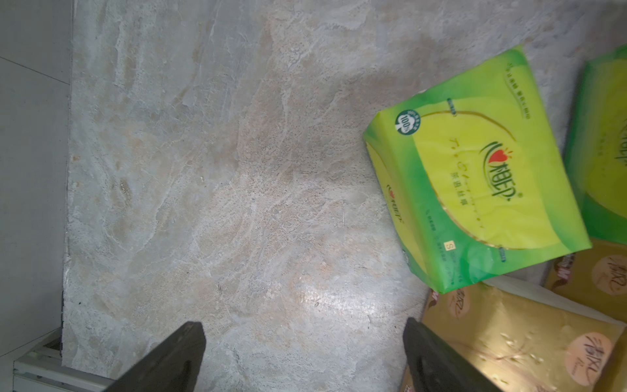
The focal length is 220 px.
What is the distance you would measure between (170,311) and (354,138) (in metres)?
0.268

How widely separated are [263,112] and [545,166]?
219 mm

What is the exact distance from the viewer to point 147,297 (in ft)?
0.824

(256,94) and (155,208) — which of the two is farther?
(155,208)

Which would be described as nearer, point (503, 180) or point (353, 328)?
point (503, 180)

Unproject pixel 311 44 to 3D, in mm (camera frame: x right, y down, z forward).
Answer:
(5, -144, 210)

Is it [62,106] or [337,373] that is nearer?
[337,373]

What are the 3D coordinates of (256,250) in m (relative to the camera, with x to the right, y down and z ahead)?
(-0.052, 0.046, 0.231)

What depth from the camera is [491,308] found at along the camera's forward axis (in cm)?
14.4

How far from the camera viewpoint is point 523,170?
0.446 ft

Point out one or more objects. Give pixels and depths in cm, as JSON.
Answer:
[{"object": "gold box", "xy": [516, 342], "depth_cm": 13.8}]

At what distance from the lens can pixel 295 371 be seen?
235 millimetres

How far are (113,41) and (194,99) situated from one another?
11.0cm

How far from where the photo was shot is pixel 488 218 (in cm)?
14.0

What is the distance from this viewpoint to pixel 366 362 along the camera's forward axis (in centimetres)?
22.5

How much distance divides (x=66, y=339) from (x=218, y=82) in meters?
0.345

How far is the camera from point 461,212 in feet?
0.468

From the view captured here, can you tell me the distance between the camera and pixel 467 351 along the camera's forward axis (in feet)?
0.493
